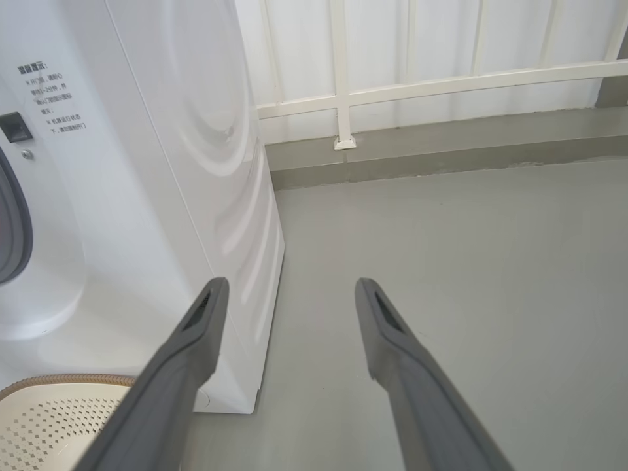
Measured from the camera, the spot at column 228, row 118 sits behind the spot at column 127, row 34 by 22.9 centimetres.
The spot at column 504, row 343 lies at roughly 56.8 centimetres from the camera.
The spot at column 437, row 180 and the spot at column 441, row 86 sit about 31.6 centimetres from each other.
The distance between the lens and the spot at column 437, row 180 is 106.6 centimetres.
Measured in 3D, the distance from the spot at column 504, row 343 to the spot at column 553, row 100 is 109.8 centimetres.
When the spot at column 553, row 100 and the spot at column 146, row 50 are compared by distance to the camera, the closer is the spot at column 146, row 50.
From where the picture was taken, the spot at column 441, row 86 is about 111.7 centimetres away.
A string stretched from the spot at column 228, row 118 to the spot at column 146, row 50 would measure 20.6 centimetres.
